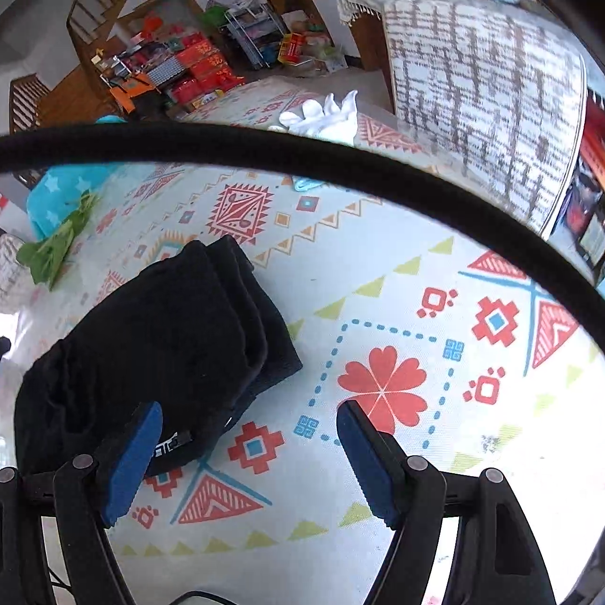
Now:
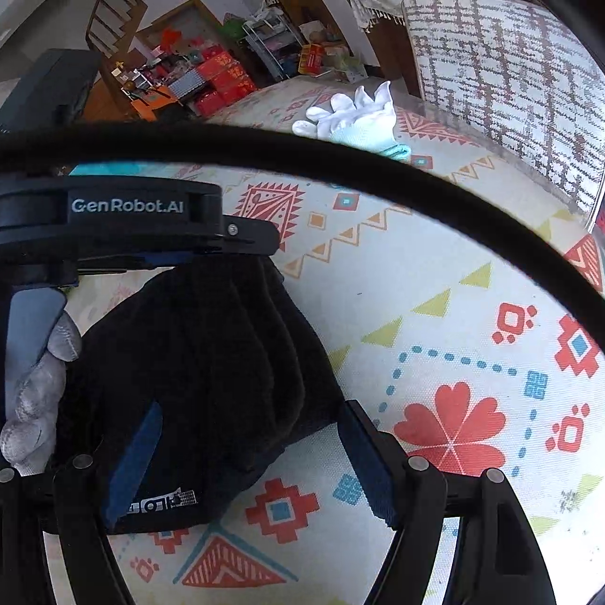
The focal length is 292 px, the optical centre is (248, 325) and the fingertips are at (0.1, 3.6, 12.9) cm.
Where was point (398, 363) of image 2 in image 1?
[340, 332]
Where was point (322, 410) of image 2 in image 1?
[283, 366]
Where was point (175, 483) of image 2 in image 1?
[171, 431]
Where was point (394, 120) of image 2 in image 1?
[356, 129]
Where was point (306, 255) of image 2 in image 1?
[272, 248]
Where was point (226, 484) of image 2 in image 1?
[211, 429]
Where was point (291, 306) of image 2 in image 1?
[259, 289]
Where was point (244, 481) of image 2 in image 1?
[225, 426]
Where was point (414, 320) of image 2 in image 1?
[355, 300]
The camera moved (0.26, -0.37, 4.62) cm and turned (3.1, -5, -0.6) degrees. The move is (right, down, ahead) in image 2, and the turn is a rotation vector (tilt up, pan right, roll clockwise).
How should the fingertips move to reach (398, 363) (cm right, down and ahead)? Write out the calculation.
Same point in image 1: (340, 332)
Lens distortion: too large to triangulate
Estimated depth: about 12.1 cm
Right of the camera: about 6.9 cm
Down from the camera: about 1.8 cm
Offset = (right, down, depth) - fingertips = (6.9, 1.8, 12.1) - (0.1, 3.6, 12.9) = (6.8, -1.8, -0.8) cm
Is that point where the fingertips would close? no
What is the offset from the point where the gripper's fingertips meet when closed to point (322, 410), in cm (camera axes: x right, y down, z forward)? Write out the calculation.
Same point in image 1: (283, 366)
Lens distortion: too large to triangulate
Estimated depth: about 11.6 cm
Right of the camera: about 3.1 cm
Down from the camera: about 3.6 cm
Offset = (right, down, depth) - fingertips = (3.1, 3.6, 11.6) - (0.1, 3.6, 12.9) = (3.0, 0.0, -1.3) cm
Is that point where the fingertips would close? maybe
